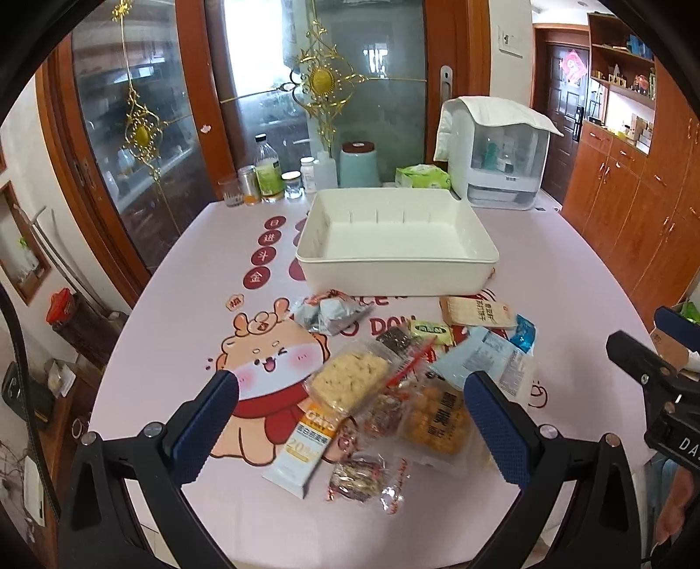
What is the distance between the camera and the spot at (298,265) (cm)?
51.3 cm
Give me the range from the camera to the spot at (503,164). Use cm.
54.2 cm
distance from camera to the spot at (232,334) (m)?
0.408 m
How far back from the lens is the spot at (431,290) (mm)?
422 mm
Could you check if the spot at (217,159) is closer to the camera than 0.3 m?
Nope
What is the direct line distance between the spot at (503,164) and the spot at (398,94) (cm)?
35.0 cm
